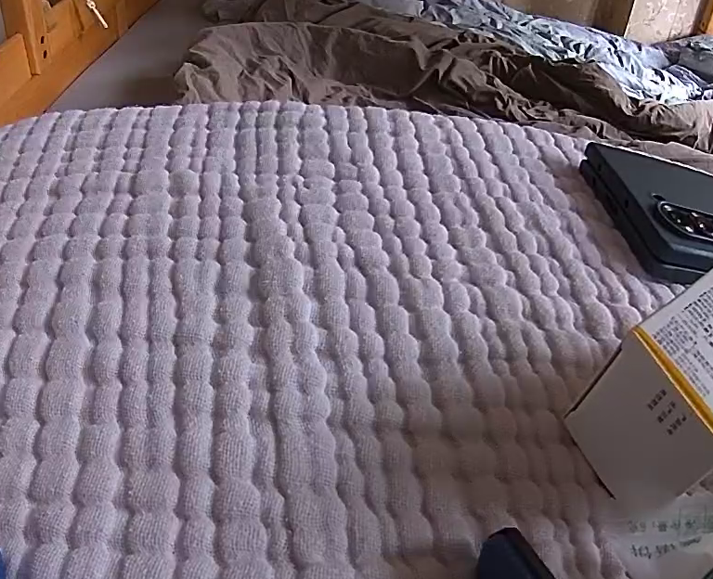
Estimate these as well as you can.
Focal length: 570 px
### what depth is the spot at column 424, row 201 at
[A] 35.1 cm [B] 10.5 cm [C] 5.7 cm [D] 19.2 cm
D

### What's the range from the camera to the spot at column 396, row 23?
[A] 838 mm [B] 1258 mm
B

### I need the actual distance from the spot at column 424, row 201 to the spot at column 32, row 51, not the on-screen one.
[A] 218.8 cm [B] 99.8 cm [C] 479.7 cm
B

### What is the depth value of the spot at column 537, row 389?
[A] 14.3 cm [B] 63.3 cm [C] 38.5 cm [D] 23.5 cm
A

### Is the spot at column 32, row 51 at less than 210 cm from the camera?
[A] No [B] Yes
B

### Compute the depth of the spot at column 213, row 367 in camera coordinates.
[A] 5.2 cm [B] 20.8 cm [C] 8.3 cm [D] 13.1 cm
D

